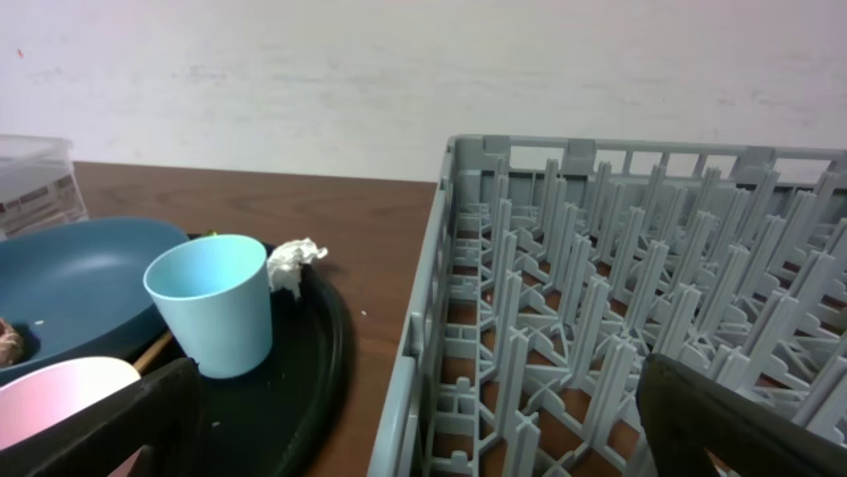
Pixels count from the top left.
Are my fingertips within 52 centimetres of the round black tray @ (271,406)? (Y/N)
Answer:
Y.
Is the gripper more to the left than the large dark blue bowl @ (77,306) is? (Y/N)
Answer:
N.
How far does the hand need to go straight ahead to be even with the large dark blue bowl @ (77,306)? Tell me briefly.
Answer:
The large dark blue bowl @ (77,306): 24.2 centimetres.
